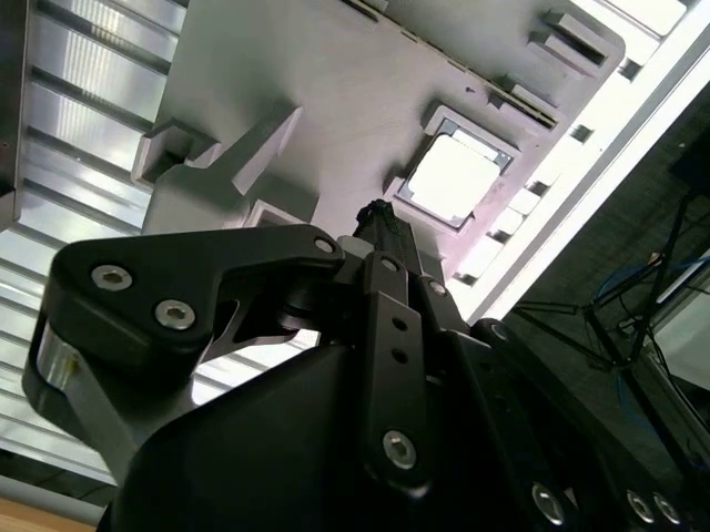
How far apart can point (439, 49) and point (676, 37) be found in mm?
127

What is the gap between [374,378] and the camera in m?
0.077

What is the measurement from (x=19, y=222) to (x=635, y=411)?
1.832 metres

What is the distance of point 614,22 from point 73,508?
105.1 cm

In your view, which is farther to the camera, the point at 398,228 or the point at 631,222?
the point at 631,222

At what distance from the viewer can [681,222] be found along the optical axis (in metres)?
1.087

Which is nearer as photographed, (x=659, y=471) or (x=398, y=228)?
(x=398, y=228)

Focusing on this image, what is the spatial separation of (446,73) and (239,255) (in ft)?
0.639

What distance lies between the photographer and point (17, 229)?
1.063 feet

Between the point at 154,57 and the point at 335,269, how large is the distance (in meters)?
0.218

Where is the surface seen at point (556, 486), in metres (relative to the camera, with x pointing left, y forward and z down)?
(-0.033, 0.071, 0.037)

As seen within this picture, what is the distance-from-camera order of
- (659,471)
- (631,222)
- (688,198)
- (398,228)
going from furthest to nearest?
(659,471)
(631,222)
(688,198)
(398,228)

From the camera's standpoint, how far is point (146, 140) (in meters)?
0.235

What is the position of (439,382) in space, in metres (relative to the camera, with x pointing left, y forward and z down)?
(-0.019, 0.097, 0.027)

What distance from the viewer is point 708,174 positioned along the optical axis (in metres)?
1.017

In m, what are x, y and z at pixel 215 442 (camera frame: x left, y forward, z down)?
(0.019, 0.061, 0.025)

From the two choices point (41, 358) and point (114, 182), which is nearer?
point (41, 358)

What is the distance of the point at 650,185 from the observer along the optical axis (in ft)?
3.648

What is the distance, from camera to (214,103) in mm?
260

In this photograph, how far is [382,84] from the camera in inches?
9.78

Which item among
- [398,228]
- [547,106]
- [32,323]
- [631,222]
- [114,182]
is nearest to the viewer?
[398,228]

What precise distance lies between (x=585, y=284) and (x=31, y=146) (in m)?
1.342

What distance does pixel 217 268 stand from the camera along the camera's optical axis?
0.296ft
